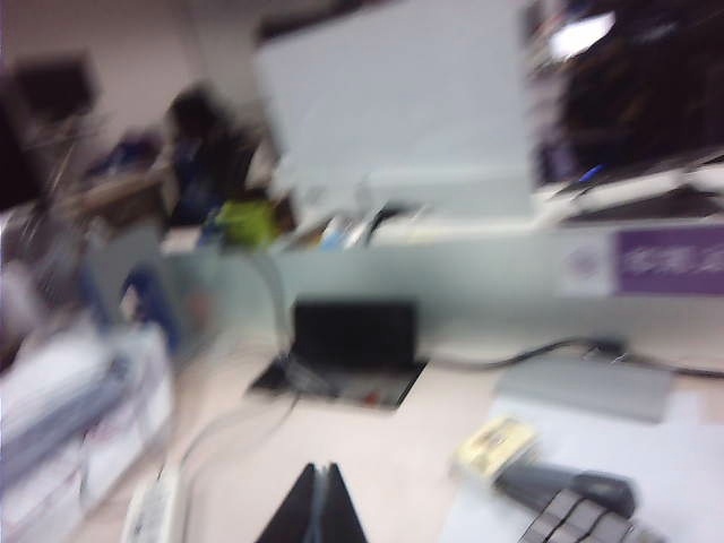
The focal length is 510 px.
the point at (455, 123) depth:
0.751 metres
the point at (335, 184) z-depth:
0.981 metres
sensor-to-point at (197, 274) distance:
0.949 metres
